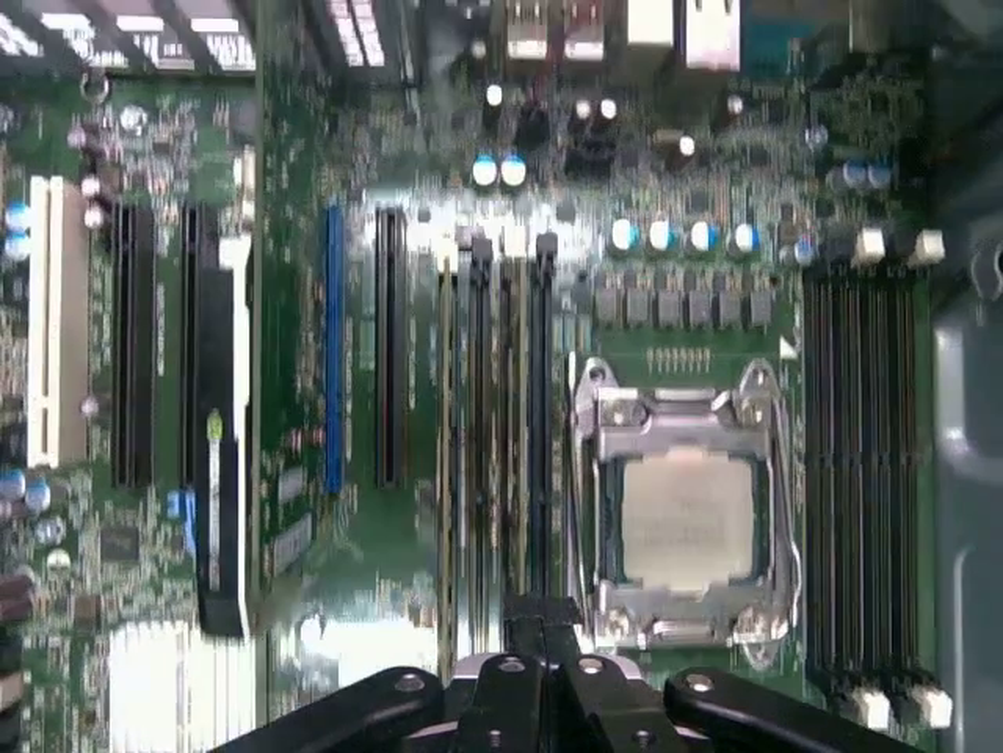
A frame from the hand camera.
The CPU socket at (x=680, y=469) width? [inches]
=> 2.9 in
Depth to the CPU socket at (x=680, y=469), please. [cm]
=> 20.1 cm
